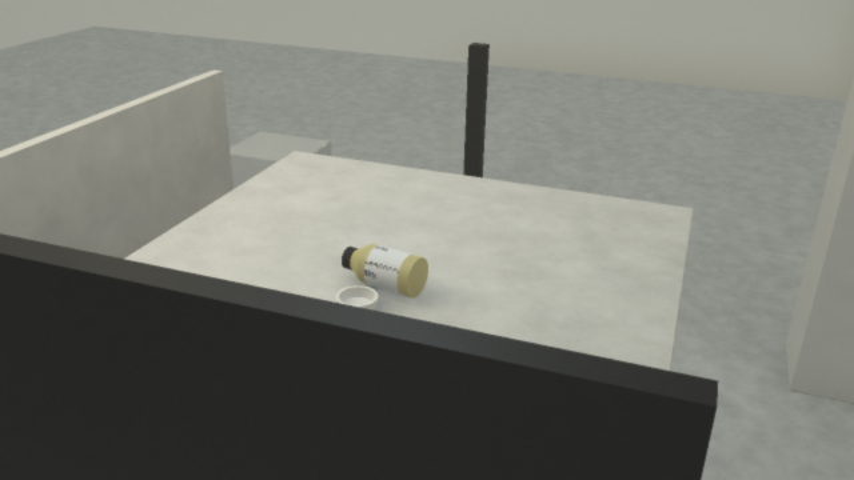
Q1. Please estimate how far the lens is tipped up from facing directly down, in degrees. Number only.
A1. 64

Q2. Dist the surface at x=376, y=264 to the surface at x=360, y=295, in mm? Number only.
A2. 44

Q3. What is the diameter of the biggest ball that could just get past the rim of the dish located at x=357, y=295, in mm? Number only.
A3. 45

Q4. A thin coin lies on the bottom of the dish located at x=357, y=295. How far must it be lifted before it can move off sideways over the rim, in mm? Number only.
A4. 13

